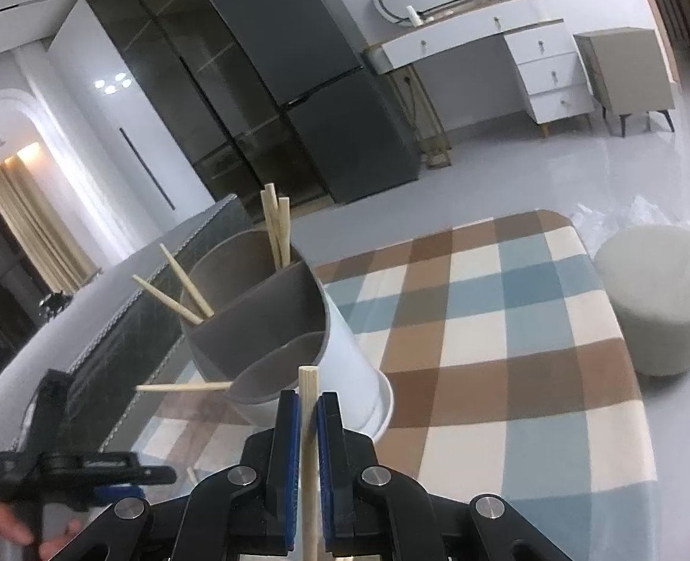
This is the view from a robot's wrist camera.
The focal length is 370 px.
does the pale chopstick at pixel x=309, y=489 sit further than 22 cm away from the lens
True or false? False.
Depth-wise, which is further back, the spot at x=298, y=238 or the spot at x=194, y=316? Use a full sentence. Depth comparison of the spot at x=298, y=238 and the spot at x=194, y=316: the farther is the spot at x=298, y=238.
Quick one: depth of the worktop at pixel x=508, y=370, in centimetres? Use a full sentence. The worktop at pixel x=508, y=370 appears at a camera distance of 27.7 cm.
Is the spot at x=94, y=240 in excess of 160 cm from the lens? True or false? True.
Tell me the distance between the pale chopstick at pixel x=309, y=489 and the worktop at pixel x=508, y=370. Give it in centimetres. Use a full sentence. A straight line from the pale chopstick at pixel x=309, y=489 to the worktop at pixel x=508, y=370 would be 22.1 cm long.
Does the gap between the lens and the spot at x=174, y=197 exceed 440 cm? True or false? False.
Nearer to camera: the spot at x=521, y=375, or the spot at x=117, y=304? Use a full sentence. From the camera's viewpoint, the closer of the spot at x=521, y=375 and the spot at x=117, y=304 is the spot at x=521, y=375.
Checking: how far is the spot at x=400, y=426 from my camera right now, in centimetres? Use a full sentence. In camera coordinates, the spot at x=400, y=426 has a depth of 28.3 cm.
